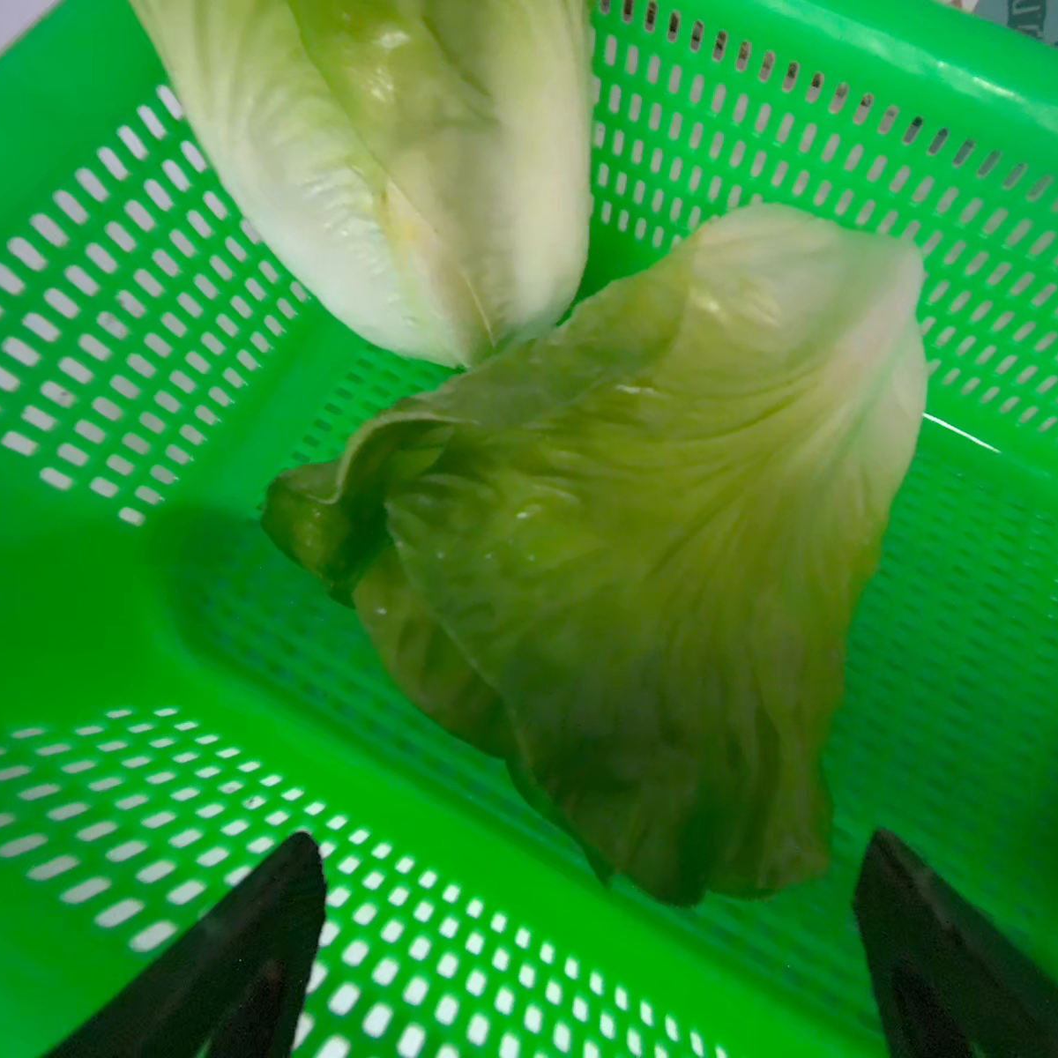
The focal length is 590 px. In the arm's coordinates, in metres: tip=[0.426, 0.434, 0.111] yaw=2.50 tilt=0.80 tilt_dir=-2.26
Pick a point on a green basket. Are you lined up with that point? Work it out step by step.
Green basket: at (58, 696)
Going straight down, the gripper lands at: (573, 805)
Offset right in the picture ~ -0.131 m
Offset up in the picture ~ 0.026 m
Picture right, in the arm's axes = (cos(yaw), sin(yaw)) = (cos(2.50), sin(2.50)) = (-0.801, 0.598)
Picture up, in the arm's axes = (-sin(yaw), cos(yaw)) = (-0.598, -0.801)
Move = offset right * picture right + offset up * picture up = -0.131 * (-0.801, 0.598) + 0.026 * (-0.598, -0.801) = (0.089, -0.099) m
Goal = tip + move = (0.426, 0.434) + (0.089, -0.099) = (0.515, 0.335) m
Distance to move = sqrt(0.089**2 + (-0.099)**2) = 0.133 m
Lined up (within 0.02 m)? 0.133 >= 0.02, so no
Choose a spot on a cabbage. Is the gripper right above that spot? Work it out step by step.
Cabbage: at (393, 122)
Going straight down, the gripper lands at: (573, 805)
Offset right in the picture ~ -0.046 m
Offset up in the picture ~ 0.138 m
Picture right, in the arm's axes = (cos(yaw), sin(yaw)) = (cos(2.50), sin(2.50)) = (-0.801, 0.598)
Picture up, in the arm's axes = (-sin(yaw), cos(yaw)) = (-0.598, -0.801)
Move = offset right * picture right + offset up * picture up = -0.046 * (-0.801, 0.598) + 0.138 * (-0.598, -0.801) = (-0.046, -0.138) m
Goal = tip + move = (0.426, 0.434) + (-0.046, -0.138) = (0.380, 0.296) m
Distance to move = sqrt((-0.046)**2 + (-0.138)**2) = 0.145 m
Lined up (within 0.02 m)? 0.145 >= 0.02, so no
